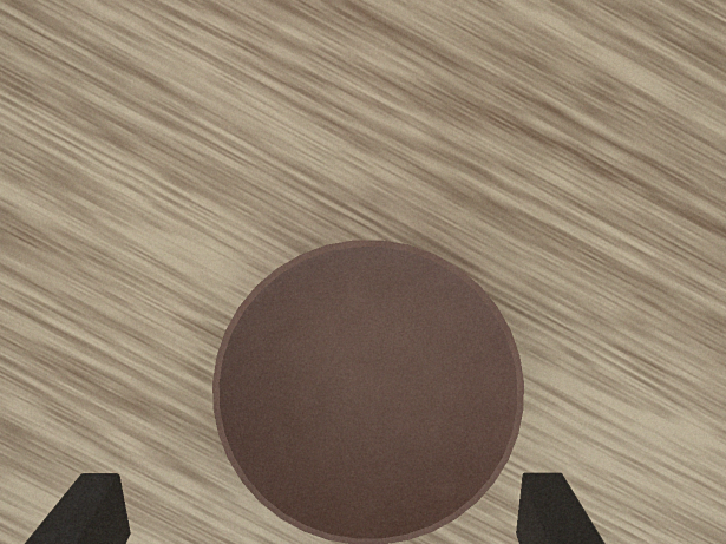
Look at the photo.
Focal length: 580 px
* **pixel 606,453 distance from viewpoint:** 30.5 cm
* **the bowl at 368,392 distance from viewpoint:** 29.9 cm
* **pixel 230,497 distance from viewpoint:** 30.8 cm
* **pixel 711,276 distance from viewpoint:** 29.8 cm
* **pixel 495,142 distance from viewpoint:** 29.3 cm
